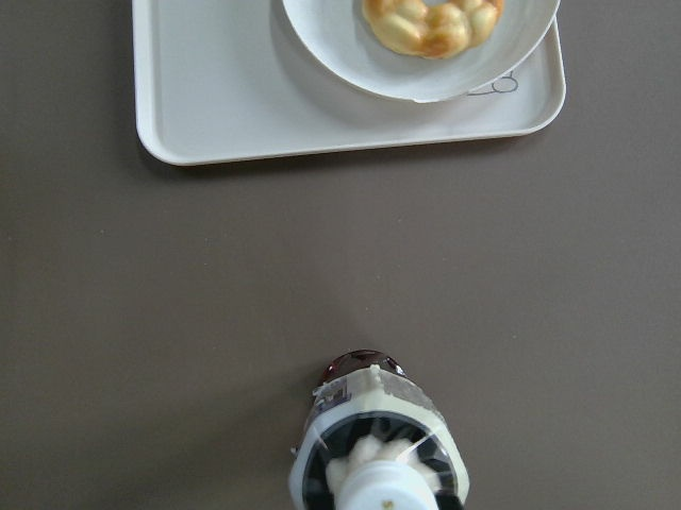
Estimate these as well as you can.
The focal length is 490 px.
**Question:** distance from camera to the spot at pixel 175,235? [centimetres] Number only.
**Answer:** 36.0

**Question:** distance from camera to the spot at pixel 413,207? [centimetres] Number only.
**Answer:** 35.6

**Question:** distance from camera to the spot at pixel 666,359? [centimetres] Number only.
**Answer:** 33.9

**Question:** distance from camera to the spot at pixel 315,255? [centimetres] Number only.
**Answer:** 35.5

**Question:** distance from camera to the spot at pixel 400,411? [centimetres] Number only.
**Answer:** 17.1

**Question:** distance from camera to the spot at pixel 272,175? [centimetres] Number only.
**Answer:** 36.2

